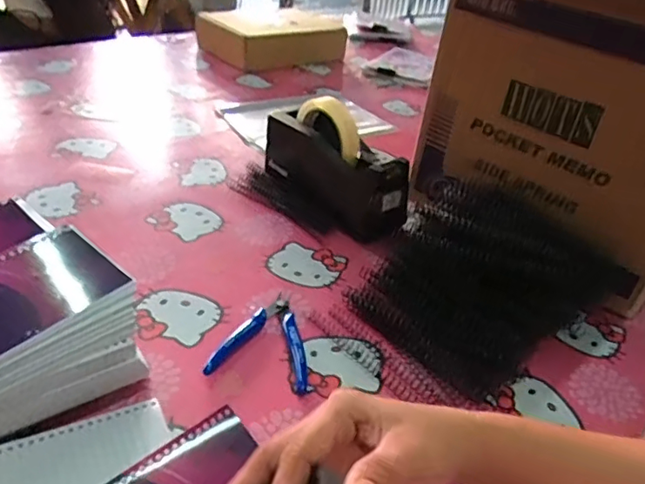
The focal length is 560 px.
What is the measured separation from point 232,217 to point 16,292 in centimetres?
31.3

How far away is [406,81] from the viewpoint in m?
1.168

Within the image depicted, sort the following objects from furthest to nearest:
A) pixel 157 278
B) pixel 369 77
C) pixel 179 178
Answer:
pixel 369 77
pixel 179 178
pixel 157 278

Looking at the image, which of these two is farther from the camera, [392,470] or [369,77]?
[369,77]

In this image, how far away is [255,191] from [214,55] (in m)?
0.624

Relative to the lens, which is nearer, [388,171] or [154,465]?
[154,465]

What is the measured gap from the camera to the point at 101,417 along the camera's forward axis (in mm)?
408

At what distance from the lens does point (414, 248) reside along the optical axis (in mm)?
551

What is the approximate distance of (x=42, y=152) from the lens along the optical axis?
2.522 feet

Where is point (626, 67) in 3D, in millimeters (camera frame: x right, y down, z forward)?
(276, -159, 502)

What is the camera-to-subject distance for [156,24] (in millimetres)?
2374

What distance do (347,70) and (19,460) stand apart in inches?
41.71

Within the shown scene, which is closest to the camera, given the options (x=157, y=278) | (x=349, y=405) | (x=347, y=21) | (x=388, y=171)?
(x=349, y=405)

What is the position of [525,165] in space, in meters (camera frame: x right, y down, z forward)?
(0.221, -0.083, 0.603)

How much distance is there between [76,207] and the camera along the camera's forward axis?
0.660 meters

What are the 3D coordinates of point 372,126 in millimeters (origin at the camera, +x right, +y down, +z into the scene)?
(91, -208, 1005)

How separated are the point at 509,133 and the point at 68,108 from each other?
68.1cm

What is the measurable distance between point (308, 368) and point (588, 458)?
0.788ft

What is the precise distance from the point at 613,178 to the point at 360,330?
0.946 ft

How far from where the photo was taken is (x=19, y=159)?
0.750 metres

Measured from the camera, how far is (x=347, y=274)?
0.605 meters

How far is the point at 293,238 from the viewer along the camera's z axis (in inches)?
25.63

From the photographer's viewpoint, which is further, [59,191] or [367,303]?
[59,191]
